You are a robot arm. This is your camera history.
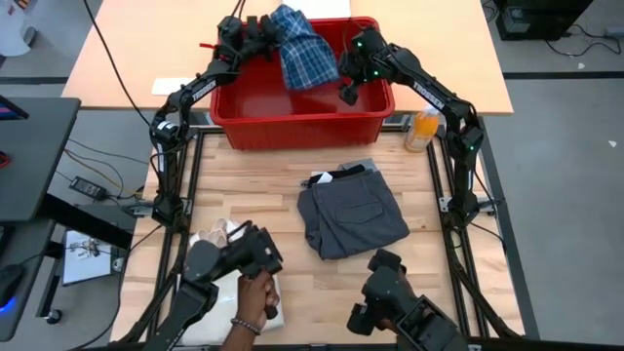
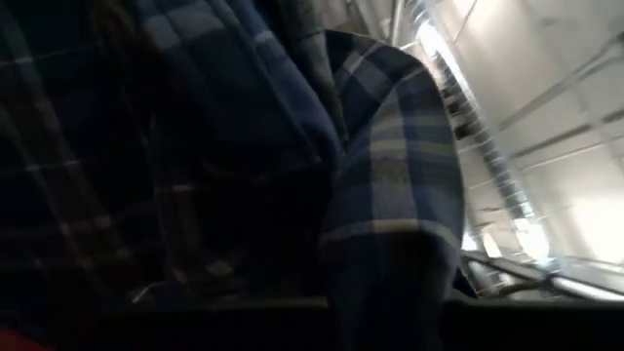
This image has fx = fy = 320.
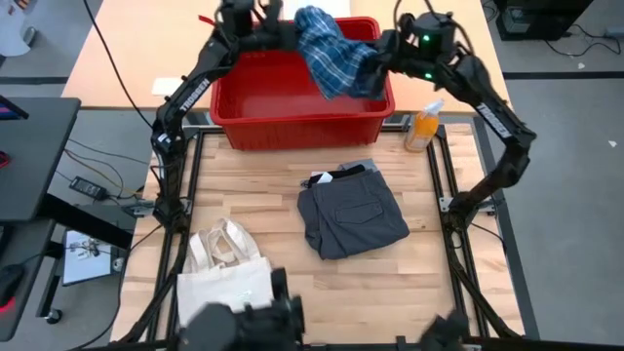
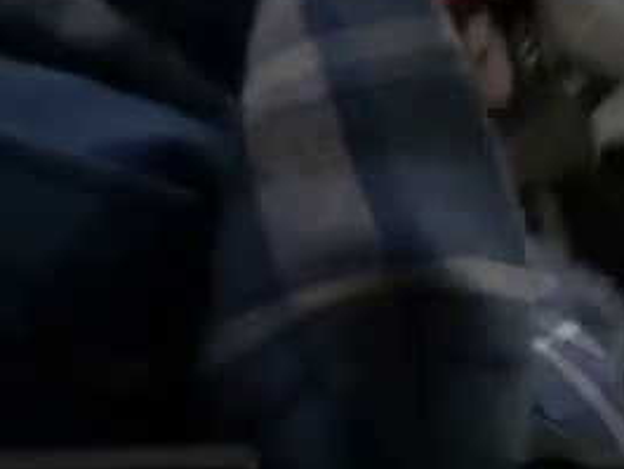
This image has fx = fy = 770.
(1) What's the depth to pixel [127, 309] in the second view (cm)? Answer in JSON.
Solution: {"value_cm": 3.5}
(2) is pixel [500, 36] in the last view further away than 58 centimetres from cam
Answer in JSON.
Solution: {"value": false}
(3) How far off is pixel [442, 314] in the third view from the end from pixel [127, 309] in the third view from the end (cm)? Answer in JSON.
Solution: {"value_cm": 3.9}
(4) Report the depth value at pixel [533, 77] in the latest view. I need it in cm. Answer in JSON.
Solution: {"value_cm": 27.5}
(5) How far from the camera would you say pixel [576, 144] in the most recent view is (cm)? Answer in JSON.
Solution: {"value_cm": 25.8}
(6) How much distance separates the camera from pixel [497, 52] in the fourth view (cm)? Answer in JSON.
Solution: {"value_cm": 28.2}
